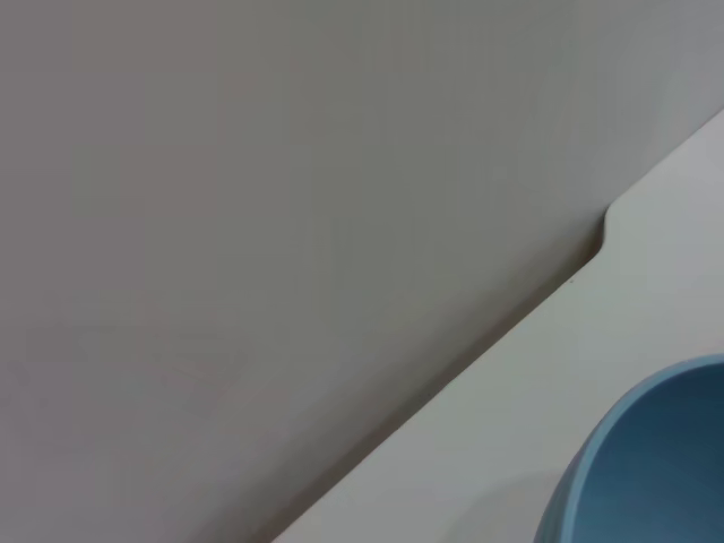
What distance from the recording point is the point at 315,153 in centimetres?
28.7

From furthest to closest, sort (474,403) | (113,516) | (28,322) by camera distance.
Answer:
(474,403)
(113,516)
(28,322)

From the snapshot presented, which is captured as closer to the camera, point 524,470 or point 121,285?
point 121,285

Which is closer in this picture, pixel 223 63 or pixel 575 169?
pixel 223 63

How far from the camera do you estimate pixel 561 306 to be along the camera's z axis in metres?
0.436

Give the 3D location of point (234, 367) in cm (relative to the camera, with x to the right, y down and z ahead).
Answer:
(-5.4, 4.2, 31.4)

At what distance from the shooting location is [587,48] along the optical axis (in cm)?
39.0

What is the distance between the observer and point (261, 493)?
0.371 metres

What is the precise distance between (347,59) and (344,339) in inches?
5.80

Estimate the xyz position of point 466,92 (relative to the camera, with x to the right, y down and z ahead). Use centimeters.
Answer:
(5.4, -8.9, 33.5)

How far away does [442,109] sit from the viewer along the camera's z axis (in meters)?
0.329

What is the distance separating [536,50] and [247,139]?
17.8 cm

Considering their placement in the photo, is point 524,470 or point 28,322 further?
point 524,470

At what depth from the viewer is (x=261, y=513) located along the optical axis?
37.8cm

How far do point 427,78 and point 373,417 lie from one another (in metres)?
0.203

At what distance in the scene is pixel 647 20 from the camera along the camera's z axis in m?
0.422

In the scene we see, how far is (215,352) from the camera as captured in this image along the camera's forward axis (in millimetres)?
301

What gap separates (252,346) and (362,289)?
0.220 ft

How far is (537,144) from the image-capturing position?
1.316 feet

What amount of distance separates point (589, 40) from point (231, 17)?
235 mm

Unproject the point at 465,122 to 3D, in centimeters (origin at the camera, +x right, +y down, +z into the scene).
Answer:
(5.6, -7.6, 34.6)

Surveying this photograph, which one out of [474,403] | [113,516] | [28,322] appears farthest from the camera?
[474,403]
